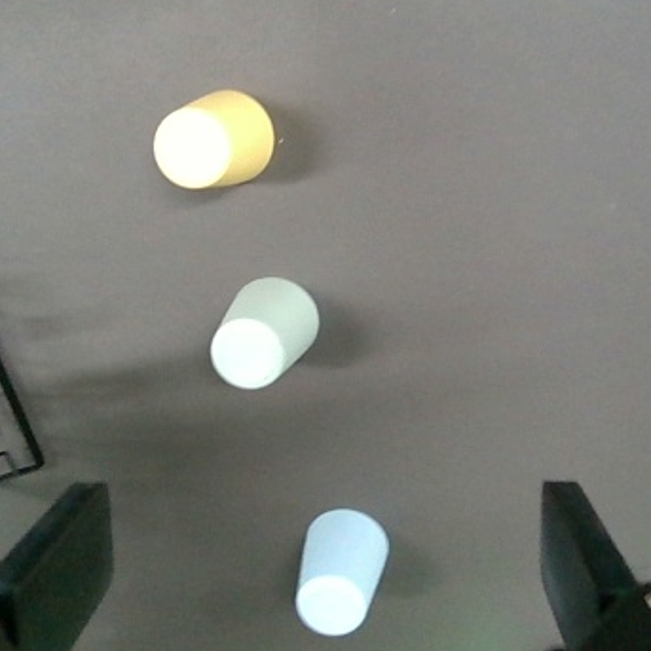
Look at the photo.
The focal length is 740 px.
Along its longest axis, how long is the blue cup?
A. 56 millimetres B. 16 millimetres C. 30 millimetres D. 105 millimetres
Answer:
D. 105 millimetres
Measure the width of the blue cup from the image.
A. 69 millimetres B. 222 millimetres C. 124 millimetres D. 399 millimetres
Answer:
A. 69 millimetres
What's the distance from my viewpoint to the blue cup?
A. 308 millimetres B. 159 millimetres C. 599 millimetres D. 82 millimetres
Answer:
C. 599 millimetres
